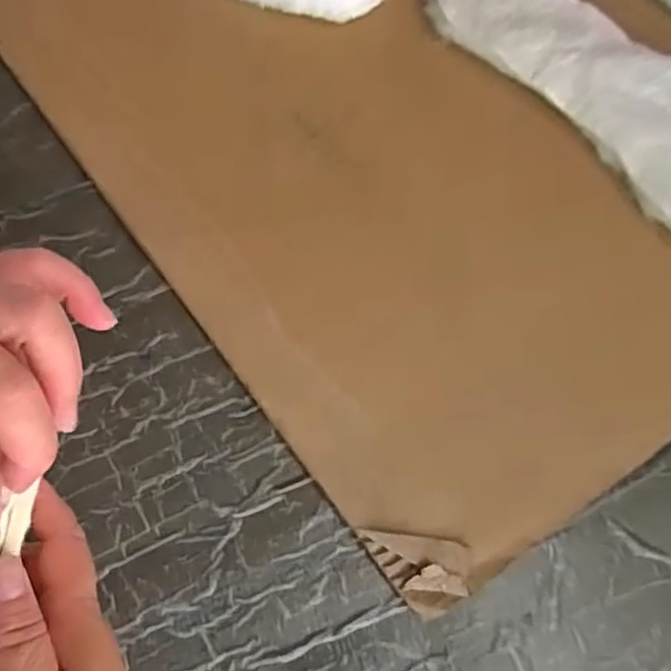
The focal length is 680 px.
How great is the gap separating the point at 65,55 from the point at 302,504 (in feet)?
0.958

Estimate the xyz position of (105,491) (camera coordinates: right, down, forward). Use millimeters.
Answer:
(-120, 81, 328)

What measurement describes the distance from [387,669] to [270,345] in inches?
6.89

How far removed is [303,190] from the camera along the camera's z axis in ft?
1.294

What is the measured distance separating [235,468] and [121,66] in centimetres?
24.0

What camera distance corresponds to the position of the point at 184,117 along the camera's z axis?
1.284 ft

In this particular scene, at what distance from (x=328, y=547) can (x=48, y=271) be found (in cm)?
20.1

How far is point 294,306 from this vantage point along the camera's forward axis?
37.5 centimetres

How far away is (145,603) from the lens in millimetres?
315

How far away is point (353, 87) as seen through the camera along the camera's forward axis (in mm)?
416

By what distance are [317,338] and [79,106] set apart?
0.632ft

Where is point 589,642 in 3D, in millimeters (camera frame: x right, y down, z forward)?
(124, 158, 361)

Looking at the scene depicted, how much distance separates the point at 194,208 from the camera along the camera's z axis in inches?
15.04

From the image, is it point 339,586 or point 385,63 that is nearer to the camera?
point 339,586

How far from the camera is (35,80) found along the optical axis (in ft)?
1.276

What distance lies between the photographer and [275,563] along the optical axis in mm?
338

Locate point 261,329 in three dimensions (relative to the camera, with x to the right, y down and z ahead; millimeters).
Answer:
(-43, -2, 368)

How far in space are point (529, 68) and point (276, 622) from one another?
1.109 feet

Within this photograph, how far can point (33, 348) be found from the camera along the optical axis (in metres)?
0.209

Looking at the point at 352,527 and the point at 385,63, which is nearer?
the point at 352,527
